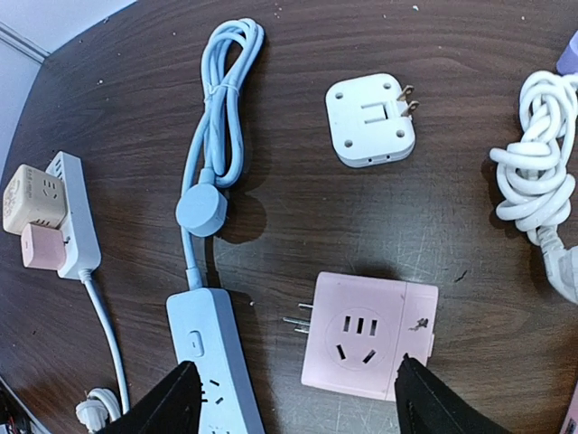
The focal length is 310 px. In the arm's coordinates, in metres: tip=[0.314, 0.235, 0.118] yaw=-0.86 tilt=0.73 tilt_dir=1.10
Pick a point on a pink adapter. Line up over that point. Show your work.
Pink adapter: at (368, 321)
Spot straight below the gripper: (330, 353)
Offset right in the picture ≈ 0.018 m
Offset up in the picture ≈ 0.015 m
Picture right, in the arm's axes = (cos(yaw), sin(yaw)) = (cos(-0.86), sin(-0.86)) = (0.652, -0.758)
Picture up, in the arm's axes = (-sin(yaw), cos(yaw)) = (0.758, 0.652)
Move = offset right · picture right + offset up · picture up = 0.018 · (0.652, -0.758) + 0.015 · (0.758, 0.652) = (0.023, -0.004) m
Goal = tip + move = (0.314, 0.235) + (0.023, -0.004) = (0.337, 0.231) m
Length of the move = √(0.023² + (-0.004)²) = 0.023 m
Lined up before moving (within 0.02 m)? 0.023 ≥ 0.02, so no
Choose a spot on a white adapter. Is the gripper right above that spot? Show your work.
White adapter: at (370, 110)
Spot straight below the gripper: (330, 353)
Offset right in the picture ≈ 0.026 m
Offset up in the picture ≈ 0.148 m
Picture right, in the arm's axes = (cos(yaw), sin(yaw)) = (cos(-0.86), sin(-0.86)) = (0.652, -0.758)
Picture up, in the arm's axes = (-sin(yaw), cos(yaw)) = (0.758, 0.652)
Move = offset right · picture right + offset up · picture up = 0.026 · (0.652, -0.758) + 0.148 · (0.758, 0.652) = (0.129, 0.077) m
Goal = tip + move = (0.314, 0.235) + (0.129, 0.077) = (0.443, 0.312) m
Length of the move = √(0.129² + 0.077²) = 0.150 m
Lined up (within 0.02 m)? 0.150 ≥ 0.02, so no
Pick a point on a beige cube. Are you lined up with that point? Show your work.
Beige cube: at (34, 199)
Spot straight below the gripper: (330, 353)
Offset right in the picture ≈ -0.279 m
Offset up in the picture ≈ 0.104 m
Picture right, in the arm's axes = (cos(yaw), sin(yaw)) = (cos(-0.86), sin(-0.86)) = (0.652, -0.758)
Picture up, in the arm's axes = (-sin(yaw), cos(yaw)) = (0.758, 0.652)
Move = offset right · picture right + offset up · picture up = -0.279 · (0.652, -0.758) + 0.104 · (0.758, 0.652) = (-0.103, 0.279) m
Goal = tip + move = (0.314, 0.235) + (-0.103, 0.279) = (0.211, 0.514) m
Length of the move = √((-0.103)² + 0.279²) = 0.297 m
Lined up (within 0.02 m)? 0.297 ≥ 0.02, so no
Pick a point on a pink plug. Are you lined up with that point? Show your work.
Pink plug: at (42, 243)
Spot straight below the gripper: (330, 353)
Offset right in the picture ≈ -0.279 m
Offset up in the picture ≈ 0.064 m
Picture right, in the arm's axes = (cos(yaw), sin(yaw)) = (cos(-0.86), sin(-0.86)) = (0.652, -0.758)
Picture up, in the arm's axes = (-sin(yaw), cos(yaw)) = (0.758, 0.652)
Move = offset right · picture right + offset up · picture up = -0.279 · (0.652, -0.758) + 0.064 · (0.758, 0.652) = (-0.133, 0.253) m
Goal = tip + move = (0.314, 0.235) + (-0.133, 0.253) = (0.181, 0.488) m
Length of the move = √((-0.133)² + 0.253²) = 0.286 m
Lined up (within 0.02 m)? 0.286 ≥ 0.02, so no
